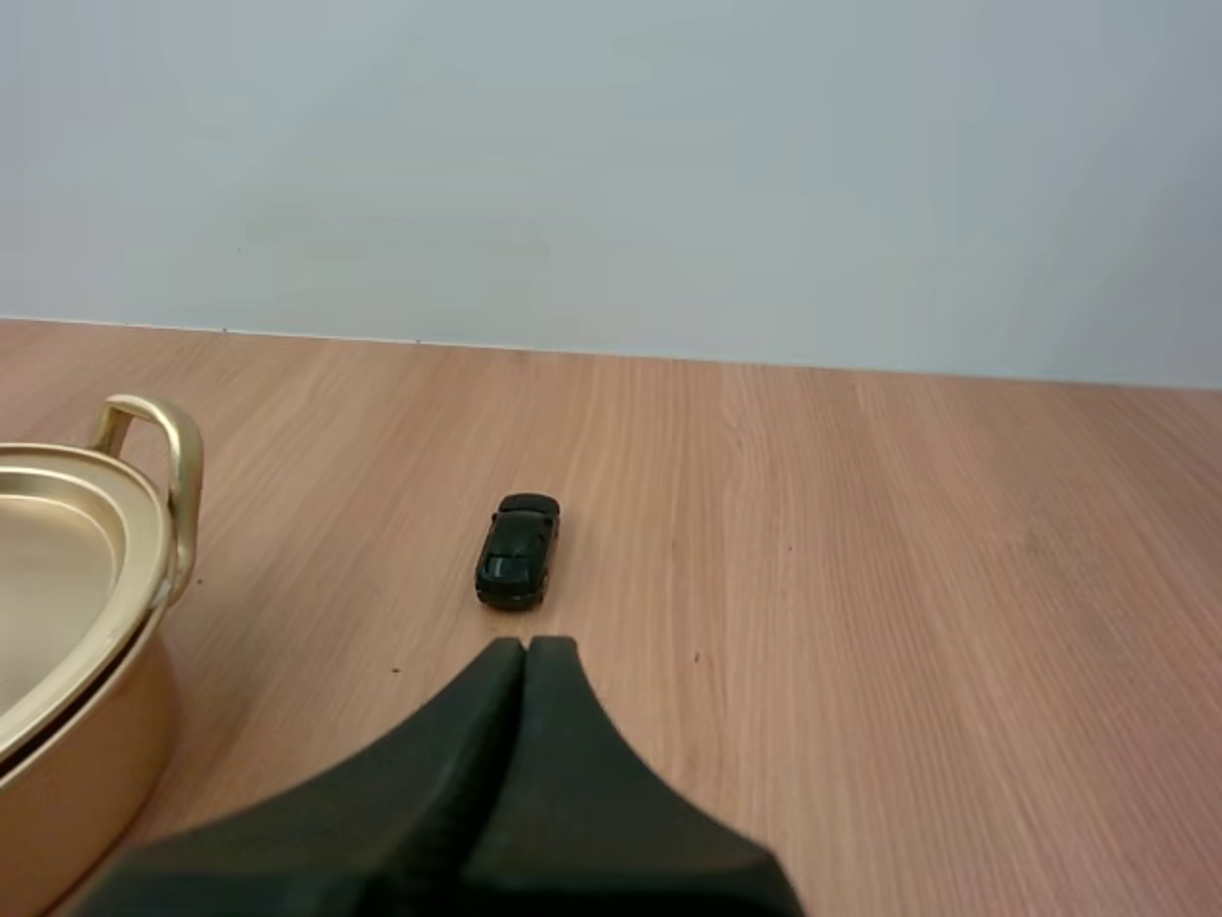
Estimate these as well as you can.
(1) In this image, is the car narrower than 6cm?
A: Yes
B: No
Solution: A
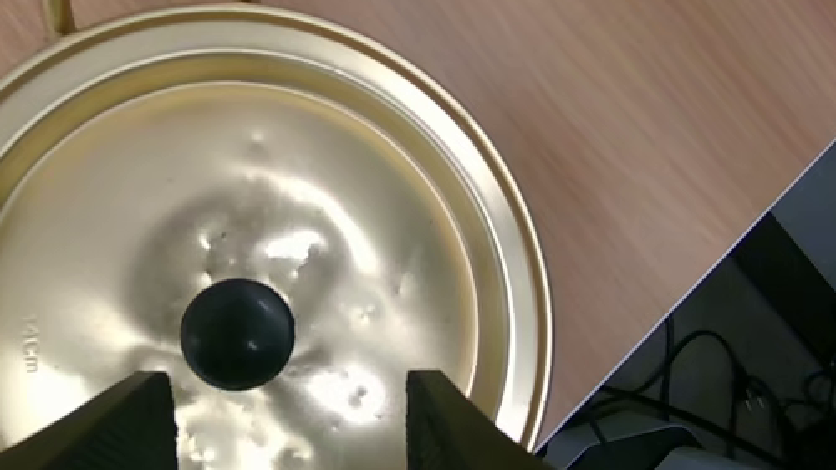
(2) In this image, is the lid knob narrower than 1cm?
A: No
B: Yes
Solution: A
